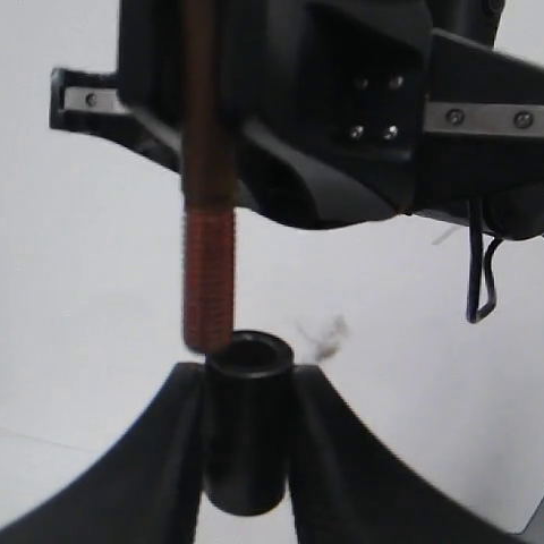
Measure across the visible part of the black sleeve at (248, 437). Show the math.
Real span ~ 3.6 cm
Edge pixels: (245, 516), (253, 331)
Span in the image = sqrt((253 - 245)**2 + (516 - 331)**2) = 185 px
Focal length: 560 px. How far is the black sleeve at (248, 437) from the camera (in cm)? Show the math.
Depth = focal length * real span / span in the image = 560 * 3.6 / 185 = 10.9 cm
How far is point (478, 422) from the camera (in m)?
0.660
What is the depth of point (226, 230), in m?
0.088
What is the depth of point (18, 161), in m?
0.719
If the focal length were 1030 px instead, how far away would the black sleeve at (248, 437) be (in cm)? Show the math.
Depth = focal length * real span / span in the image = 1030 * 3.6 / 185 = 20.0 cm
